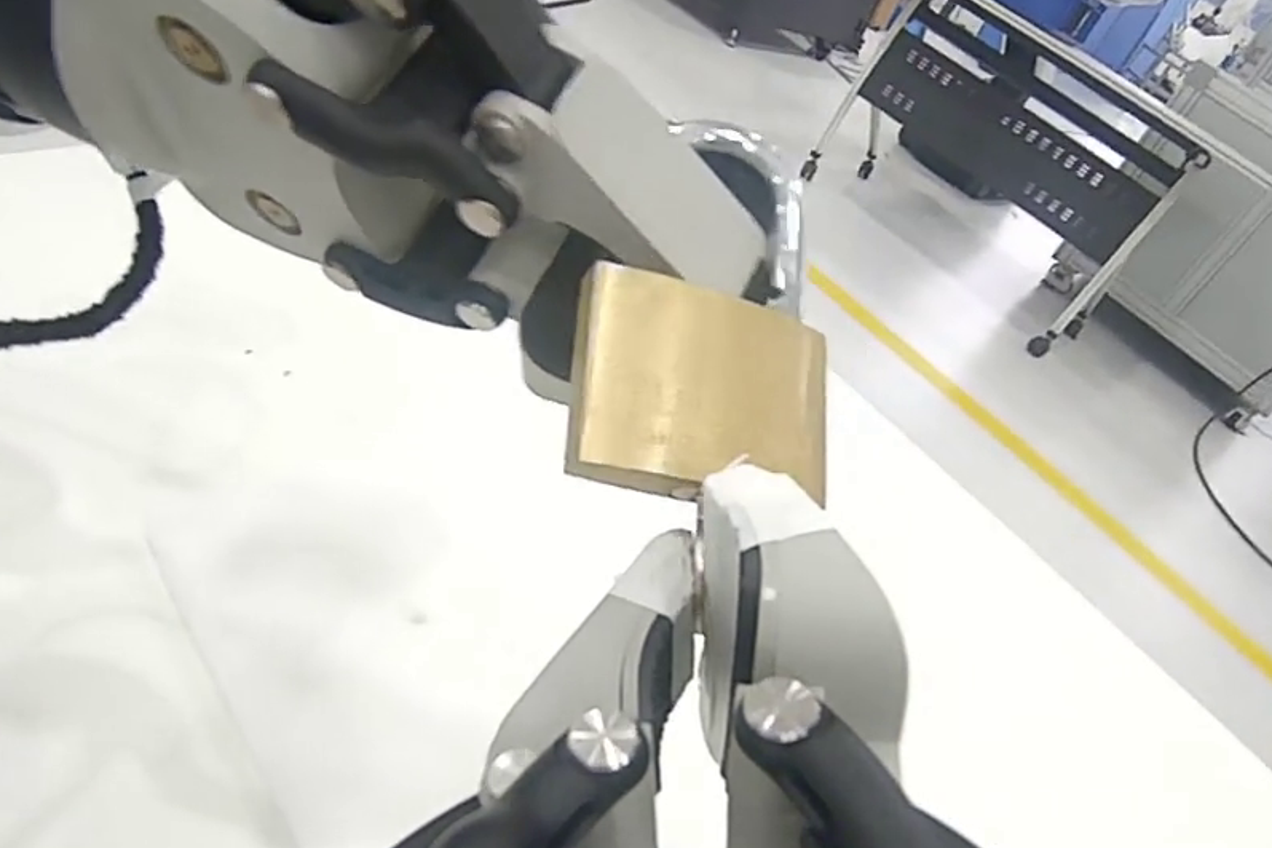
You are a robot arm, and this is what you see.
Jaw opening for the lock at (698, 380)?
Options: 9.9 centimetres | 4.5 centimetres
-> 4.5 centimetres
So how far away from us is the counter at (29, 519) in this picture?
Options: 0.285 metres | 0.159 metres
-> 0.285 metres
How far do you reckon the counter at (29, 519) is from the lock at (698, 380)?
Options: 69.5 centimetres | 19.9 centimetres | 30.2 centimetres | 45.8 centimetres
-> 30.2 centimetres
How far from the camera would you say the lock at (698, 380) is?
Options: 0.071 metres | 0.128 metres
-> 0.128 metres
